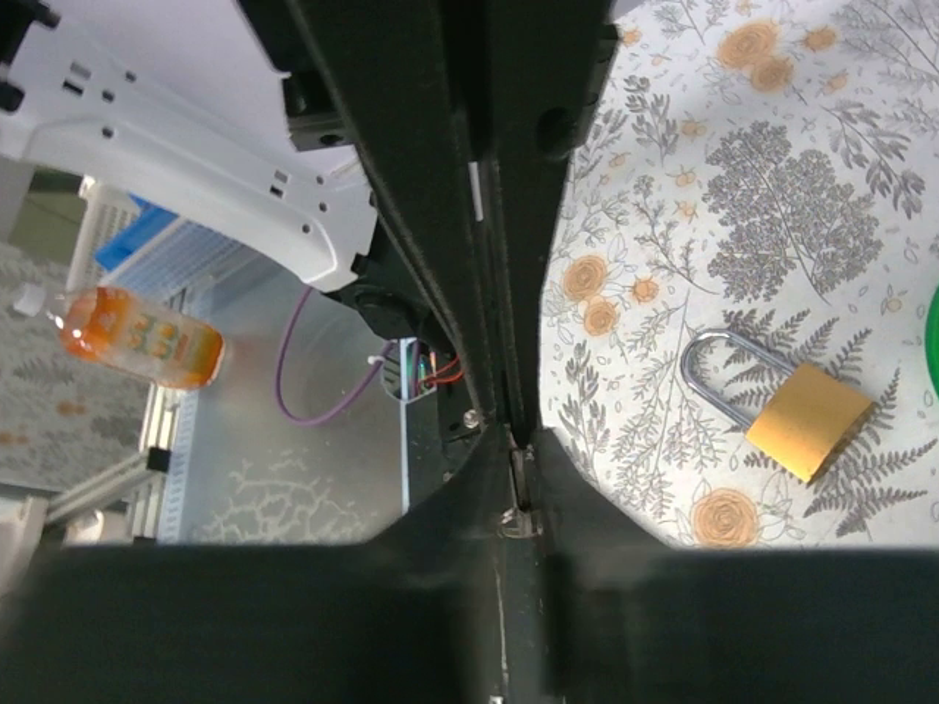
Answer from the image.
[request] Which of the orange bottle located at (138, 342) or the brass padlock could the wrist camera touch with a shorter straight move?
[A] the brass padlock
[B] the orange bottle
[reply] A
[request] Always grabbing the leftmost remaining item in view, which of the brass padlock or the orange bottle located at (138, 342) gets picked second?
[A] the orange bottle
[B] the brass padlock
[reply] B
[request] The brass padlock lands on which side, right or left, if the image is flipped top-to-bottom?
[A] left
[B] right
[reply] B
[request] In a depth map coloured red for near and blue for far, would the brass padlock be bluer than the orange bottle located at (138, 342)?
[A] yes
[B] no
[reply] B
